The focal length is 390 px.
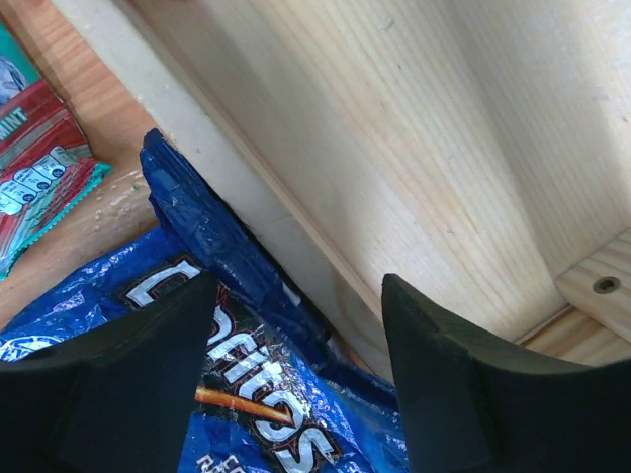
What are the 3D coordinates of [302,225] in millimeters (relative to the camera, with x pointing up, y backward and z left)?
(4, -146, 5)

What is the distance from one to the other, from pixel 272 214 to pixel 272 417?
11.3cm

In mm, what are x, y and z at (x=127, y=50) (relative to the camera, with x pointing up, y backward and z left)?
(61, -126, 61)

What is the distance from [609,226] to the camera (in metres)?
0.20

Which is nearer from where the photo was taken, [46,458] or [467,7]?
[46,458]

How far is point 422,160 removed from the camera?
0.614 feet

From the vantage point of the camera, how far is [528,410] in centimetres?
5.1

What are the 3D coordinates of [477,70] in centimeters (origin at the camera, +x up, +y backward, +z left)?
(7.6, -17.7, -7.4)

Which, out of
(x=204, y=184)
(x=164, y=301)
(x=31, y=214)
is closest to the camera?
(x=164, y=301)

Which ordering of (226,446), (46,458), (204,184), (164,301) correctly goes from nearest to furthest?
(46,458)
(164,301)
(204,184)
(226,446)

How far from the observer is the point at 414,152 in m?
0.19

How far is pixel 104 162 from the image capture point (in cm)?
18.6

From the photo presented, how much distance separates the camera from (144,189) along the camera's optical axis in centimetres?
19.0

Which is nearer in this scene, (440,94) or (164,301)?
(164,301)

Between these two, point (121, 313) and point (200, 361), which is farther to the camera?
point (121, 313)

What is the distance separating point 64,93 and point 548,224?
0.24m

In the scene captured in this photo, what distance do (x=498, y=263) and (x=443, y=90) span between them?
92mm

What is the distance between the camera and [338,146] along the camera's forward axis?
18.4 cm

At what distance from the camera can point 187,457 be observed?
0.19 m

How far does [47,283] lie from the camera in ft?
0.66

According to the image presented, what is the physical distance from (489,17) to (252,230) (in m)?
0.14
